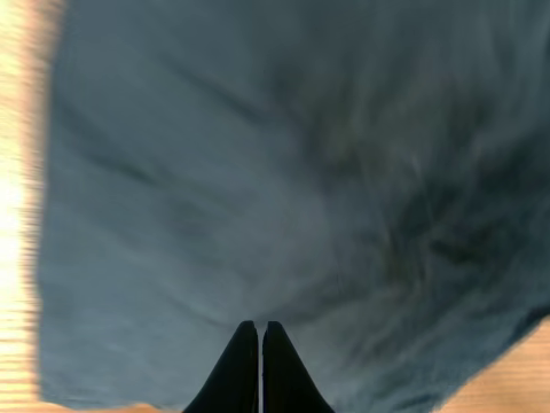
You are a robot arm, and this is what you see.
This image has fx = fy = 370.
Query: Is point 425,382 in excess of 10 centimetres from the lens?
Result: yes
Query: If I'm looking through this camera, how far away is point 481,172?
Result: 16.4 centimetres
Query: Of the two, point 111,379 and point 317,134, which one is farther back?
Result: point 111,379
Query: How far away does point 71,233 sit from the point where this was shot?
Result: 13.4 centimetres
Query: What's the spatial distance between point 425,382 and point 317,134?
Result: 19.6 centimetres
